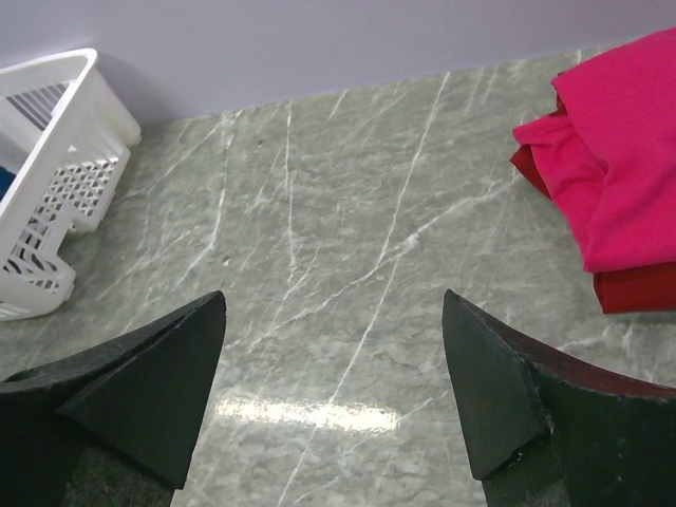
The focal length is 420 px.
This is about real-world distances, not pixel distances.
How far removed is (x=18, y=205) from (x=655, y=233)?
0.644m

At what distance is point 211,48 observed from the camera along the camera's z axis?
59.5 cm

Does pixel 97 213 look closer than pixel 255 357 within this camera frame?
No

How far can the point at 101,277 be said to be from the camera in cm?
57.8

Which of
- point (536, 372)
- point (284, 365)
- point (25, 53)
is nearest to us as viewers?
point (536, 372)

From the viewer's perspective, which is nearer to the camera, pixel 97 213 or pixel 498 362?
pixel 498 362

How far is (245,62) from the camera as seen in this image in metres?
0.609

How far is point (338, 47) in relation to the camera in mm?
568

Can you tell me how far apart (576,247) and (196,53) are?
0.567m

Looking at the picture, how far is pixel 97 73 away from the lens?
604 mm

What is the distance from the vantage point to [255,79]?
0.633 m

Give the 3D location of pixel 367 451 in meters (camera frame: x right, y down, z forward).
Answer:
(0.018, 0.177, 0.364)

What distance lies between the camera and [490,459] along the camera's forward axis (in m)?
0.097

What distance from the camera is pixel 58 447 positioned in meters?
0.065

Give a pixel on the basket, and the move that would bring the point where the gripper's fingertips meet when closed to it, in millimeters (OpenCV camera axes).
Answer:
[63, 127], offset (-372, -184, 399)

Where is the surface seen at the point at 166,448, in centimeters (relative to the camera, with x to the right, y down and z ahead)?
(-4.5, 4.9, 10.2)

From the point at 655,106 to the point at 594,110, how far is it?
0.045m

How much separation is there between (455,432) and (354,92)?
47.5cm
